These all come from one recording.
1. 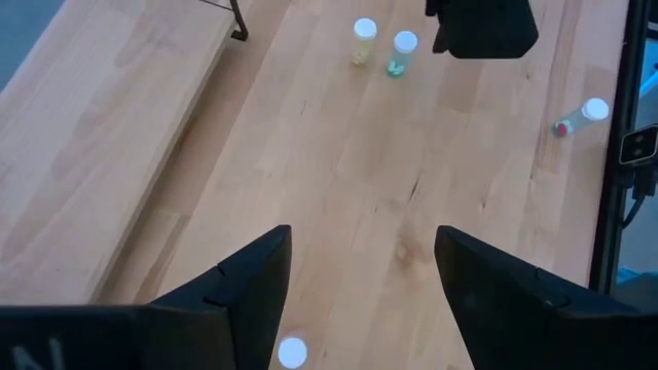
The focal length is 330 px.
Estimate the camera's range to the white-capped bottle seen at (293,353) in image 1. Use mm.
~303mm
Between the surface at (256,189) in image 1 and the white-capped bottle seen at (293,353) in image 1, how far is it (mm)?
~187mm
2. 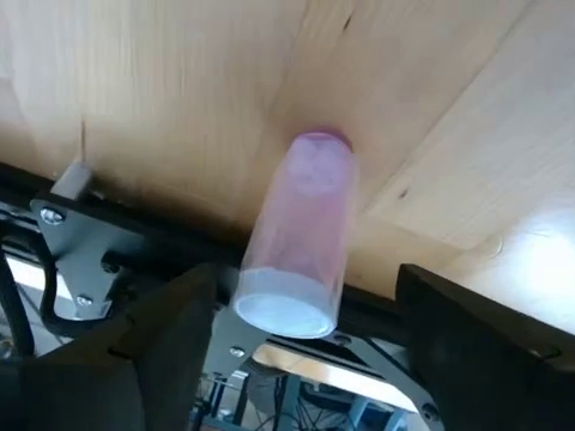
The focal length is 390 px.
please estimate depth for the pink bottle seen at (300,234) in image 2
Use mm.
~101mm
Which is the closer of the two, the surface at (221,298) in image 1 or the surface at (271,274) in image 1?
the surface at (221,298) in image 1
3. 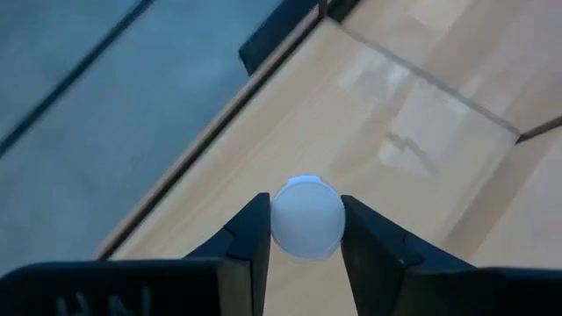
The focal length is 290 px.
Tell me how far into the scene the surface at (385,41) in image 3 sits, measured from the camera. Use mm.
~307mm
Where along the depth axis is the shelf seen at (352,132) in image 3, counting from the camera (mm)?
~242mm
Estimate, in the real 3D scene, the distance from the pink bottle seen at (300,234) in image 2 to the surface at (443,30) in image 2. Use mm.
~61mm
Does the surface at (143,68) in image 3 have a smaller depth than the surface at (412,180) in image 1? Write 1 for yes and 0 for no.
0
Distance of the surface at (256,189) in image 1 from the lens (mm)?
~401mm
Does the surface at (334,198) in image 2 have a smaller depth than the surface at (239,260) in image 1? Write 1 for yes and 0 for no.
0
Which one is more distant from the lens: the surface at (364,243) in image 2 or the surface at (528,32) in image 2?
the surface at (364,243) in image 2
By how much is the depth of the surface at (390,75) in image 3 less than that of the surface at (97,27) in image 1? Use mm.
142mm
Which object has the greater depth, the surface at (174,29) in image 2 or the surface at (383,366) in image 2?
the surface at (383,366) in image 2
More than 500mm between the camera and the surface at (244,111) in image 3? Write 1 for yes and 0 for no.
0
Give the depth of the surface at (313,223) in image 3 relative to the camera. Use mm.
~93mm
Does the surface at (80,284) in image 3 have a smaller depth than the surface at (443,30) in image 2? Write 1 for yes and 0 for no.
1
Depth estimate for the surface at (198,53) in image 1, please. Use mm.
~390mm
